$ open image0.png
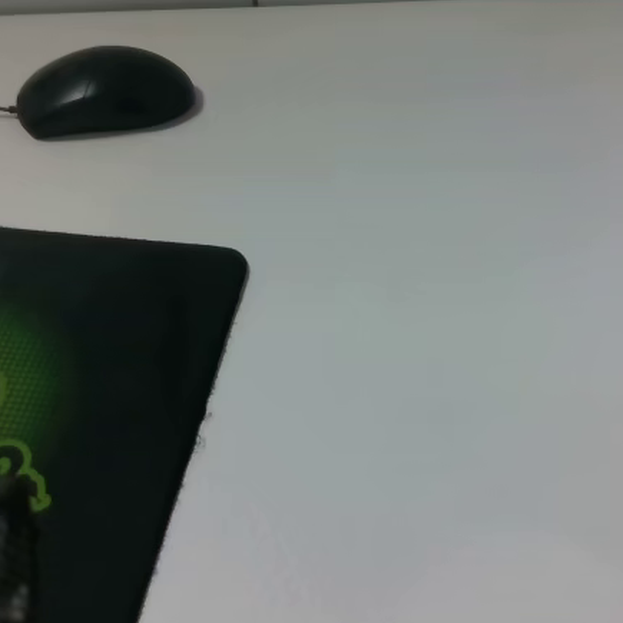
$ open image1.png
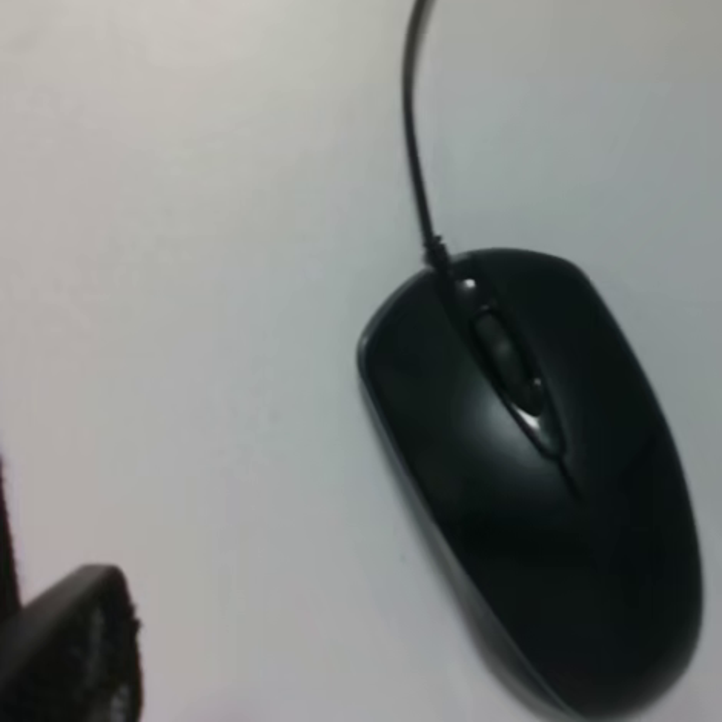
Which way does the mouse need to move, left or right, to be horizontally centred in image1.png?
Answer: Left.
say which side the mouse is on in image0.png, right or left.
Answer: Left.
